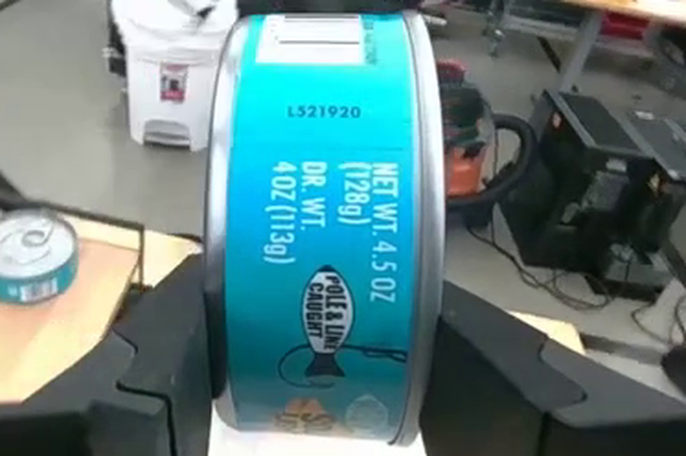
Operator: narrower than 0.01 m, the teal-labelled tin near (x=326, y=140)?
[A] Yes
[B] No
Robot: [B]
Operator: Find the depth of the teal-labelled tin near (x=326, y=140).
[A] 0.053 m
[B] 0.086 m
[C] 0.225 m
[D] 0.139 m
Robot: [B]
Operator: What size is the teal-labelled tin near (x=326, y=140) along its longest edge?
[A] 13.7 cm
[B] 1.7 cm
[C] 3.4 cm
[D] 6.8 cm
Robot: [D]
